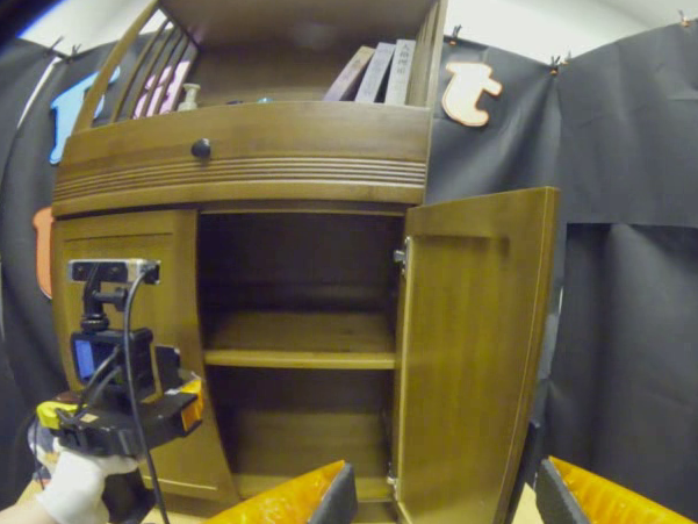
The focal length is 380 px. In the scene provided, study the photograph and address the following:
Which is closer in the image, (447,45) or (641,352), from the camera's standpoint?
(641,352)

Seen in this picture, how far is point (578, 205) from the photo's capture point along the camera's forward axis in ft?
3.118

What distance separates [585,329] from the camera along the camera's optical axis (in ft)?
2.944

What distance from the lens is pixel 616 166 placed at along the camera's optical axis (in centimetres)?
78.5

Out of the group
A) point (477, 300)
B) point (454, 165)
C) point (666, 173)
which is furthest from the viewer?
point (454, 165)

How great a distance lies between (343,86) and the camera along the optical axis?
26.77 inches

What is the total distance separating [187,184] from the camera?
1.469ft

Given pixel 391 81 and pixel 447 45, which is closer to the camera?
pixel 391 81

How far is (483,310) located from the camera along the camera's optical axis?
24.3 centimetres

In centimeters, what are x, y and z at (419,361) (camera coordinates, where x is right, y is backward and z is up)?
(7.8, -39.6, -12.7)

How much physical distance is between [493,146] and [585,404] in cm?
96.0

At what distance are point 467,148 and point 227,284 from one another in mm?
819

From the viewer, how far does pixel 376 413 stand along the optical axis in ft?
2.801

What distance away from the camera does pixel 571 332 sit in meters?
0.964

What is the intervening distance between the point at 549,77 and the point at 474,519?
155.4 cm

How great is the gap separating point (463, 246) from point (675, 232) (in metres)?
0.674

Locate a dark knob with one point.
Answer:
[201,148]

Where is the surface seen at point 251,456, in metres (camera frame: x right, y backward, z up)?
(-0.225, -0.645, -0.426)
